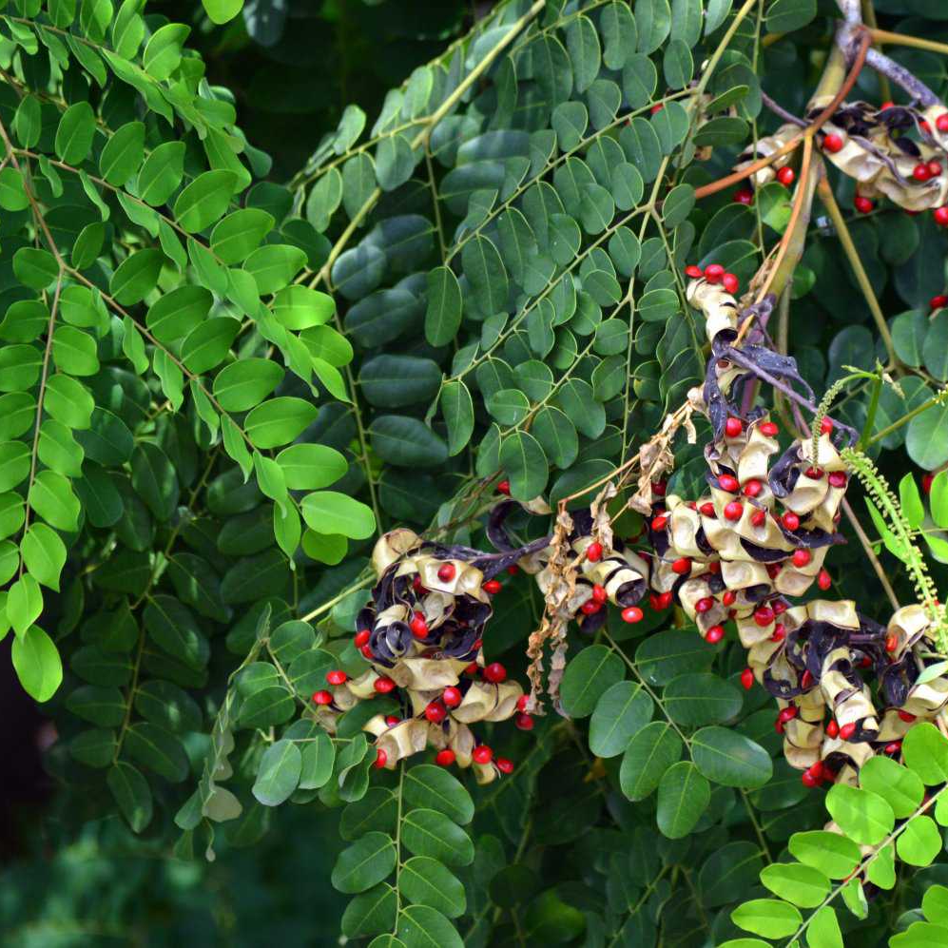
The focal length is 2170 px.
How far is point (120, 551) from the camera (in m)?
1.140
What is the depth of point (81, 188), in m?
1.053
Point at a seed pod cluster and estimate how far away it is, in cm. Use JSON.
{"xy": [779, 563], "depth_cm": 94.7}
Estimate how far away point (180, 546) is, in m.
1.163
